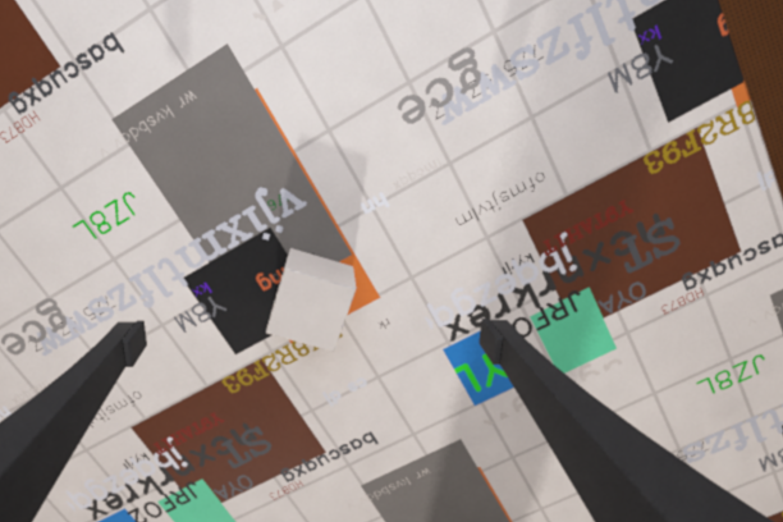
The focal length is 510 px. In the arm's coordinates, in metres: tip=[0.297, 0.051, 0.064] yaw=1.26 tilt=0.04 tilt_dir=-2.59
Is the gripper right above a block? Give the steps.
Block: pixel (312, 300)
Going straight down, the gripper lands at: (316, 304)
Error right in the image ≈ -0.002 m
Error up in the image ≈ 0.002 m
Image right, in the arm's axes = (cos(yaw), sin(yaw)) = (cos(1.26), sin(1.26)) = (0.306, 0.952)
Image up, in the arm's axes = (-sin(yaw), cos(yaw)) = (-0.952, 0.306)
Move = error right × image right + error up × image up = -0.002 × (0.306, 0.952) + 0.002 × (-0.952, 0.306) = (-0.003, -0.001) m
Target = tip + move = (0.297, 0.051) + (-0.003, -0.001) = (0.294, 0.050) m
Length of the move = √((-0.003)² + (-0.001)²) = 0.003 m
Lined up (within 0.02 m)? 0.003 < 0.02, so yes
